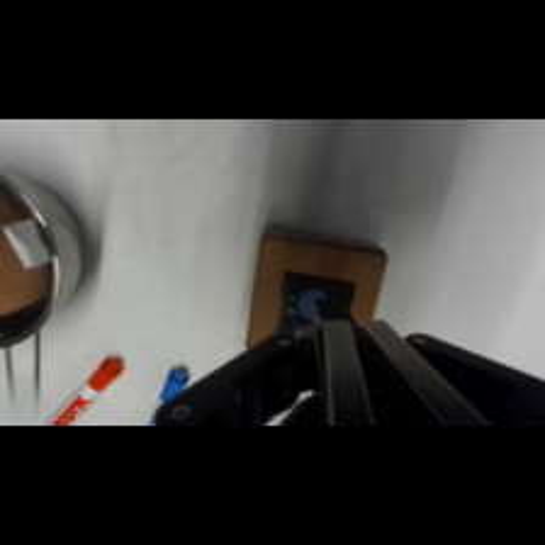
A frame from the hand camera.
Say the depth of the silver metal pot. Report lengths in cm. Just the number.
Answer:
20.0
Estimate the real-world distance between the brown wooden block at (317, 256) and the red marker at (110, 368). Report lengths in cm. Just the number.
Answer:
19.8
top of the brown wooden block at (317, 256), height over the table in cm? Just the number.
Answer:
3.9
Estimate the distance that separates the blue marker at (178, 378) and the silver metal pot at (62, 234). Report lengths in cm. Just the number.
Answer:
14.2
